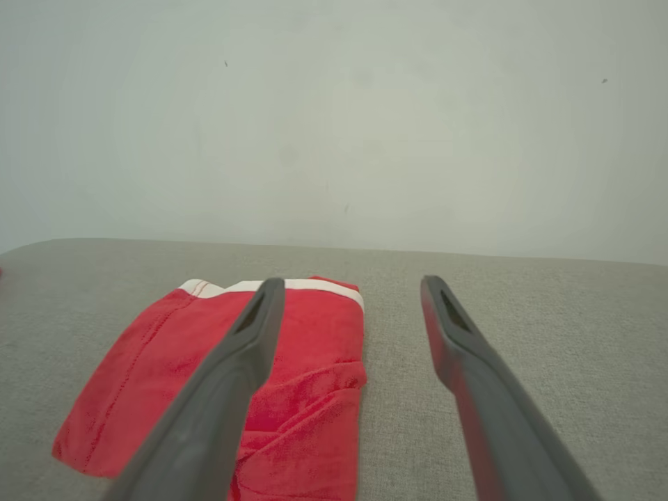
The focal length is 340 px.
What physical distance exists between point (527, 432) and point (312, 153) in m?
0.58

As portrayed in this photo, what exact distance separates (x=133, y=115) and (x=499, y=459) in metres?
0.78

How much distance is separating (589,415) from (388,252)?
10.99 inches

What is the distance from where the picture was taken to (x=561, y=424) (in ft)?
0.64

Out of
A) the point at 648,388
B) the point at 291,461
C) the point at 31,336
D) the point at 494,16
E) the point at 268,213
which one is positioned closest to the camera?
the point at 291,461

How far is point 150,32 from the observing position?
59.6cm

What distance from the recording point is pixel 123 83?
646 millimetres

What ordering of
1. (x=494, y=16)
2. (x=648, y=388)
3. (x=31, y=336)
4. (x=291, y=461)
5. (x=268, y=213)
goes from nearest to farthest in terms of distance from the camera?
(x=291, y=461), (x=648, y=388), (x=31, y=336), (x=494, y=16), (x=268, y=213)

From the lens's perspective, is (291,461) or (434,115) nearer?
(291,461)

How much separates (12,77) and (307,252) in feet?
2.38

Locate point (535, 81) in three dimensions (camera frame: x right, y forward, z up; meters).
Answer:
(0.283, 0.469, 0.239)

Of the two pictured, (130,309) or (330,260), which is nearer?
(130,309)

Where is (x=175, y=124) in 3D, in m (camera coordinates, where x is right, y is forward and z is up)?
(-0.282, 0.650, 0.224)

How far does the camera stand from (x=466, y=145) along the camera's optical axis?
52.7cm

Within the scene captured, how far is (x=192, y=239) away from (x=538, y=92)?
678 millimetres

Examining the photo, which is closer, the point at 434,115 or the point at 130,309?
the point at 130,309

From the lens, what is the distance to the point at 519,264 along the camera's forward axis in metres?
0.39

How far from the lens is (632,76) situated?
432 mm

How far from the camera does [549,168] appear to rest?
50.5 centimetres

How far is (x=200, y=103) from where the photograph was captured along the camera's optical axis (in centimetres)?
62.0

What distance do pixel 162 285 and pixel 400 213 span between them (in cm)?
38.6

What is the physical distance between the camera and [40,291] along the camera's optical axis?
0.41 meters

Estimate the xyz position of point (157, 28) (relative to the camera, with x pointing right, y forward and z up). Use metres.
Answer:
(-0.284, 0.591, 0.359)
